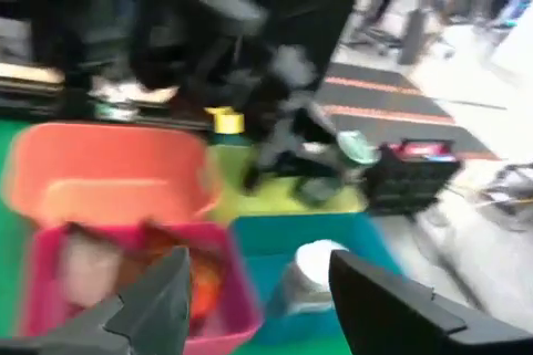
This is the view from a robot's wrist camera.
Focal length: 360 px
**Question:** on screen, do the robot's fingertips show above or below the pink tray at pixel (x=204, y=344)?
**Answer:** above

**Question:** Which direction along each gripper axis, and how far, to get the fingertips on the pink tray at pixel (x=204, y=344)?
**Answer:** 3.2cm to the left, 15.3cm down and 13.4cm forward

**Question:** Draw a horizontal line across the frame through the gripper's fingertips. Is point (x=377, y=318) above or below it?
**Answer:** below

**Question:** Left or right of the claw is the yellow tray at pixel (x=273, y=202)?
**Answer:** right

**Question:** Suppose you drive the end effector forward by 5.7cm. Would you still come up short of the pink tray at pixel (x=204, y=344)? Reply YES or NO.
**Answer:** YES

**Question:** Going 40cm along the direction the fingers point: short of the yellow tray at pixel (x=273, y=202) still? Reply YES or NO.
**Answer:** NO

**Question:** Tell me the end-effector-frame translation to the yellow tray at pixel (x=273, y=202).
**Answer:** 3.9cm to the right, 9.7cm down and 30.7cm forward

